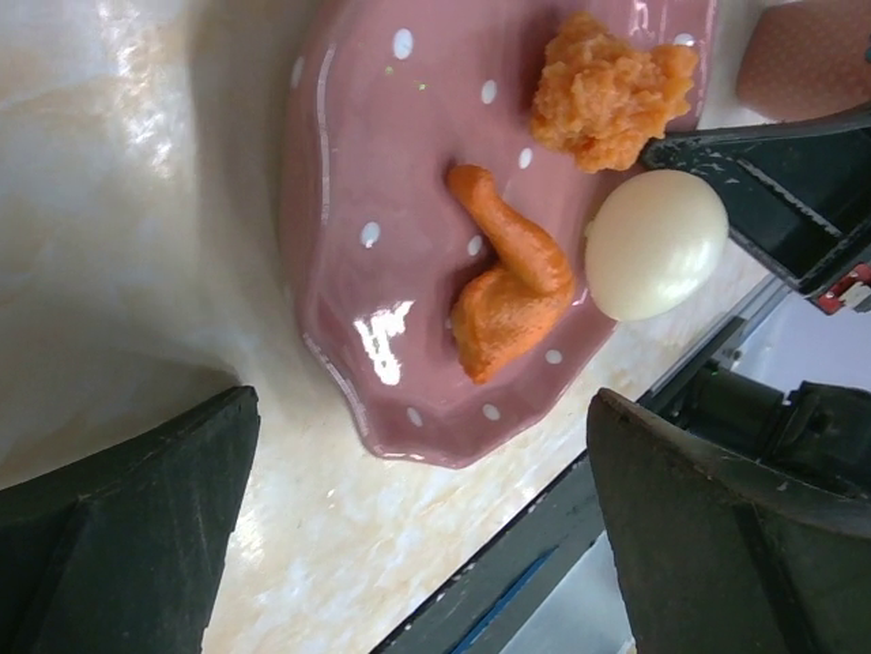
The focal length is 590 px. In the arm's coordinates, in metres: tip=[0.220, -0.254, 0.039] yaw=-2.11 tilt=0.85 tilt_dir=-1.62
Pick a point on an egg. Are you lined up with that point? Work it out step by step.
Egg: pixel (656, 230)
Going straight down, the gripper lands at: (359, 371)
Gap right in the picture ~ 0.114 m
Gap up in the picture ~ 0.019 m
Picture right, in the arm's axes = (cos(yaw), sin(yaw)) = (cos(-2.11), sin(-2.11)) = (-0.513, -0.858)
Picture up, in the arm's axes = (-sin(yaw), cos(yaw)) = (0.858, -0.513)
Move = gap right * picture right + gap up * picture up = 0.114 * (-0.513, -0.858) + 0.019 * (0.858, -0.513) = (-0.042, -0.108) m
Target = tip + move = (0.220, -0.254) + (-0.042, -0.108) = (0.178, -0.362) m
Distance to move = sqrt((-0.042)**2 + (-0.108)**2) = 0.116 m
Lined up (within 0.02 m)? 0.116 >= 0.02, so no
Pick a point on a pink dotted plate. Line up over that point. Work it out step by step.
Pink dotted plate: pixel (417, 68)
Going straight down, the gripper lands at: (359, 371)
Gap right in the picture ~ 0.024 m
Gap up in the picture ~ 0.075 m
Picture right, in the arm's axes = (cos(yaw), sin(yaw)) = (cos(-2.11), sin(-2.11)) = (-0.513, -0.858)
Picture up, in the arm's axes = (-sin(yaw), cos(yaw)) = (0.858, -0.513)
Move = gap right * picture right + gap up * picture up = 0.024 * (-0.513, -0.858) + 0.075 * (0.858, -0.513) = (0.052, -0.059) m
Target = tip + move = (0.220, -0.254) + (0.052, -0.059) = (0.272, -0.313) m
Distance to move = sqrt(0.052**2 + (-0.059)**2) = 0.079 m
Lined up before the move (within 0.02 m)? 0.079 >= 0.02, so no
